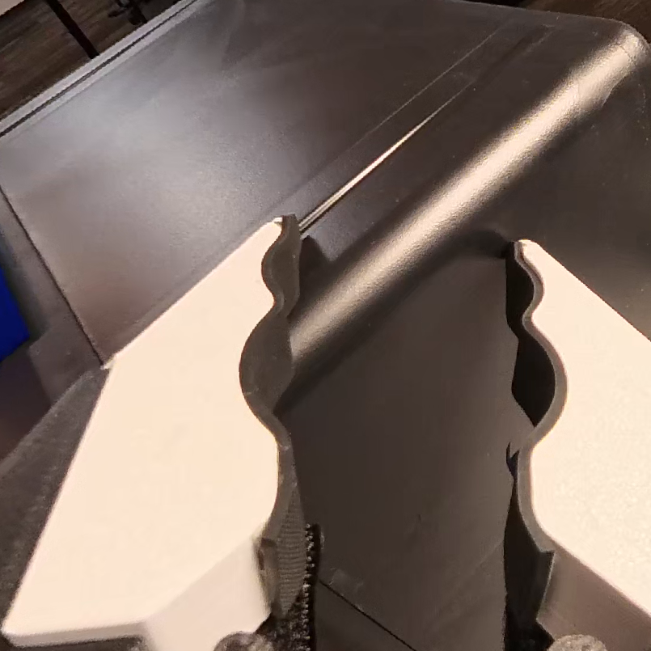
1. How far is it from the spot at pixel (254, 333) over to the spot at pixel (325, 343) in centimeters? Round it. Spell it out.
Three centimetres.
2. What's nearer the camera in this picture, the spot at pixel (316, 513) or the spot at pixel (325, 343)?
The spot at pixel (325, 343).
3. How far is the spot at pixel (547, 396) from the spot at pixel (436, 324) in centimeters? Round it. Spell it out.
Five centimetres.
